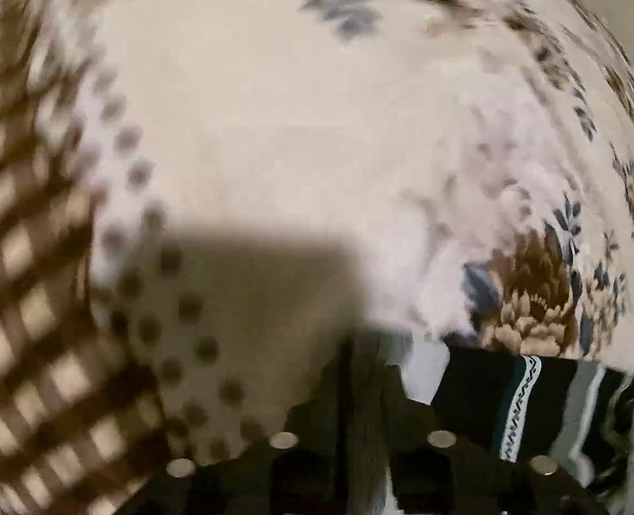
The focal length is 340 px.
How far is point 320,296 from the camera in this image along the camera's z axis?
16.0 cm

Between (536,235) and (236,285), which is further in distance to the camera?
(536,235)

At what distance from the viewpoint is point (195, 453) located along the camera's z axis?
12.9cm

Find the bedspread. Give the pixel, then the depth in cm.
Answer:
(299, 135), 16.4 cm

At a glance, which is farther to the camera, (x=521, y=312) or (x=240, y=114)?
(x=521, y=312)

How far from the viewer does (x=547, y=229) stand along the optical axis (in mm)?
247

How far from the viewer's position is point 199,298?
13.9 cm

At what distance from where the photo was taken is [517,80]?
0.856 ft

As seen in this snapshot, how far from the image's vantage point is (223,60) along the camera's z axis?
0.492ft

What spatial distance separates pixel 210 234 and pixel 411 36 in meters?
0.201

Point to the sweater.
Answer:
[517, 402]

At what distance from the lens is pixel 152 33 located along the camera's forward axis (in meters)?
0.135

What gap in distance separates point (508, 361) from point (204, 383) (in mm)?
188

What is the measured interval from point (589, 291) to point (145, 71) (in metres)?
0.423

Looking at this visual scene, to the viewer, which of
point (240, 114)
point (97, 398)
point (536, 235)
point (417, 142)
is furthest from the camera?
point (536, 235)

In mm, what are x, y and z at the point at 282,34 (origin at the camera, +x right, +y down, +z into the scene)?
(-24, -130, 166)

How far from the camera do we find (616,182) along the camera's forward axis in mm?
356

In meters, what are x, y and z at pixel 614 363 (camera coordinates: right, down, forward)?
(0.403, 0.136, 0.313)

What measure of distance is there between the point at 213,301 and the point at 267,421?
6.1 cm
